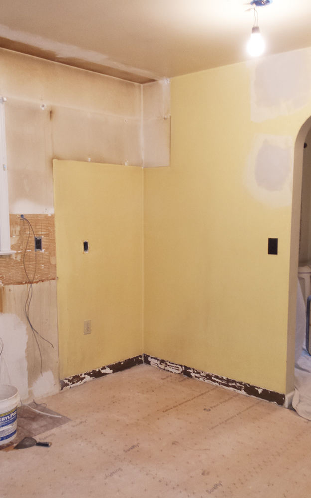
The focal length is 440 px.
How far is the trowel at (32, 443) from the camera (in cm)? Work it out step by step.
Opposite edges: (14, 446), (51, 444)
Actual size: about 23.0 cm
Size in pixels = sqrt((51 - 14)^2 + (446 - 444)^2) = 37 px
Distance from the camera = focal length * actual size / size in pixels = 440 * 23.0 / 37 = 273.5 cm
